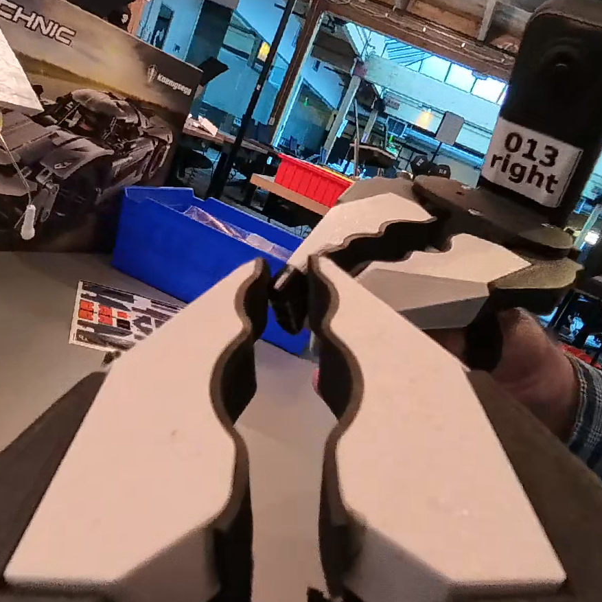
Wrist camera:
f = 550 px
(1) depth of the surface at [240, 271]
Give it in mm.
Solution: 124 mm
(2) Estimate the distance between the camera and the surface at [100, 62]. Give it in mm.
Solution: 591 mm
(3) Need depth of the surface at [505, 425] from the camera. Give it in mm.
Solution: 84 mm
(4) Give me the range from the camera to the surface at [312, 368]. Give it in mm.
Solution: 654 mm
